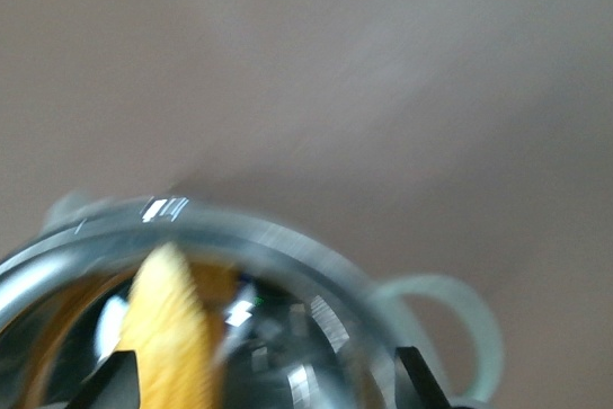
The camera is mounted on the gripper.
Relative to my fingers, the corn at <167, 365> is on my left.
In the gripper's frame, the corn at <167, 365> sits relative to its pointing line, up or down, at 20 mm down.
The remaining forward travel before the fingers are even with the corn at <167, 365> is 29 mm.
